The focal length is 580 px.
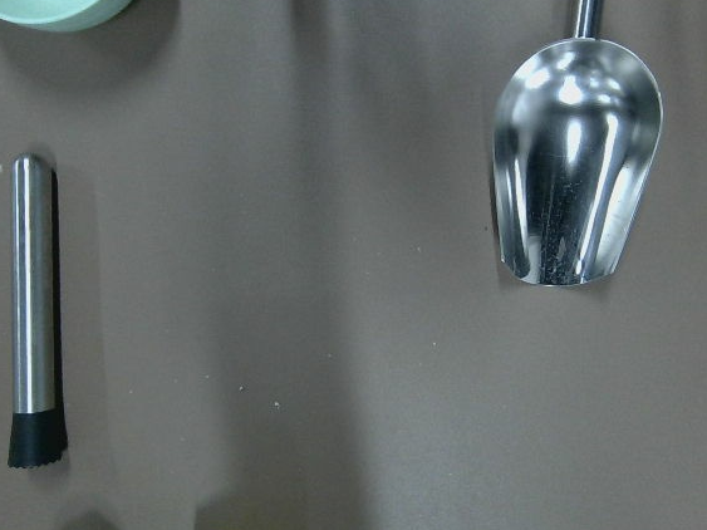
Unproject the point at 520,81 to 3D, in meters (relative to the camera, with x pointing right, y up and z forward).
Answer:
(0.099, 0.109, 0.341)

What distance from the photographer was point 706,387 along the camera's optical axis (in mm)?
362

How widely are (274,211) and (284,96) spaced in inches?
3.07

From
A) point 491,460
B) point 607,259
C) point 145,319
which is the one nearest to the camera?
point 607,259

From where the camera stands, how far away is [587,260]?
0.35m

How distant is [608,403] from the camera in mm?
368

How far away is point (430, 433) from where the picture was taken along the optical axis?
38.0cm

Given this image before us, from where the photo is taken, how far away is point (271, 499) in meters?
0.39

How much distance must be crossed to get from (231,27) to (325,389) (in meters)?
0.25

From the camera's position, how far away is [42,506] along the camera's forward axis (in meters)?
0.41

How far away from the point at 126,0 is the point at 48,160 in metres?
0.12

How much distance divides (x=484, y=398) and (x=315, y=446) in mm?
116

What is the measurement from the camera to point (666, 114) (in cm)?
36.6

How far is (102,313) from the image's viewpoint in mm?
405

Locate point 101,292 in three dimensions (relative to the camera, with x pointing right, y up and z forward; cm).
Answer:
(-17.4, -1.9, 40.5)

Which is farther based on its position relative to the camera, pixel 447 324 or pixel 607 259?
pixel 447 324

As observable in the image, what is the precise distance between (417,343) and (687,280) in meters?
0.18

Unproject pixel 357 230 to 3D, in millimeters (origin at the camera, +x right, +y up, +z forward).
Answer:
(3, 23, 387)

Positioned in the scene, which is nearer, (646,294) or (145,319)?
(646,294)

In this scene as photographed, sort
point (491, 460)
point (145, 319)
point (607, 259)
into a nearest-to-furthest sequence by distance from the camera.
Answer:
point (607, 259) < point (491, 460) < point (145, 319)

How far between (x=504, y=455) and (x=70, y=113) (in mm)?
374

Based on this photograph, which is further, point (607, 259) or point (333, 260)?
point (333, 260)

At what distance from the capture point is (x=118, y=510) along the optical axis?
0.40 metres
